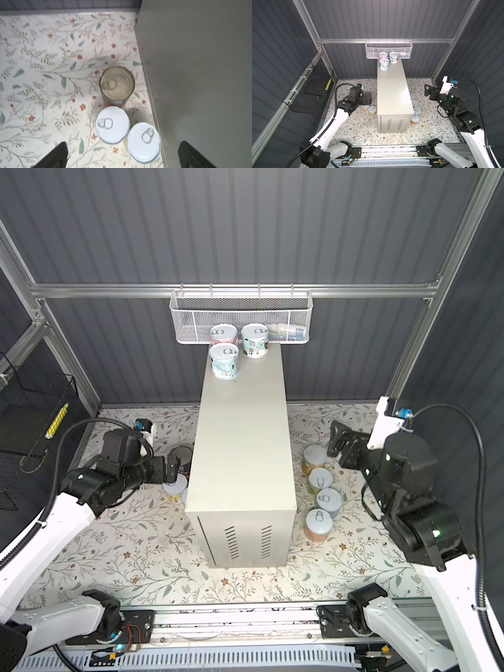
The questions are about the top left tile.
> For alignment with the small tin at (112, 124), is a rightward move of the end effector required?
no
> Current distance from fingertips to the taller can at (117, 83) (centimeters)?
15.0 centimeters
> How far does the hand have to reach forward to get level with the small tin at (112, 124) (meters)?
0.124 meters
